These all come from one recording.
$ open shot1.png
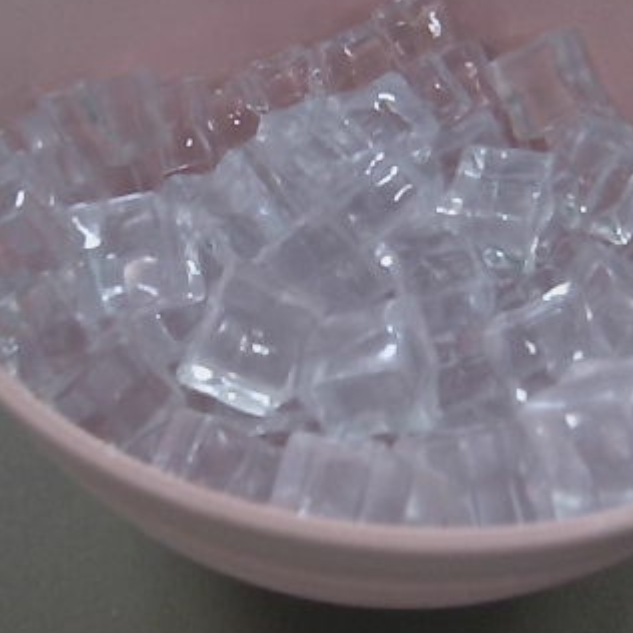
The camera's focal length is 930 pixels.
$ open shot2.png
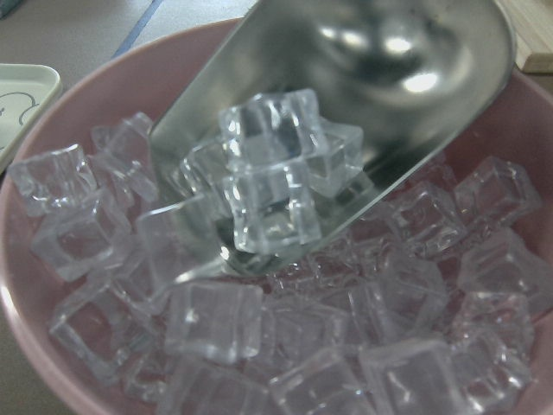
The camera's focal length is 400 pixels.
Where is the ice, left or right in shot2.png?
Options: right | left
left
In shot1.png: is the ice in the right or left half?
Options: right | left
right
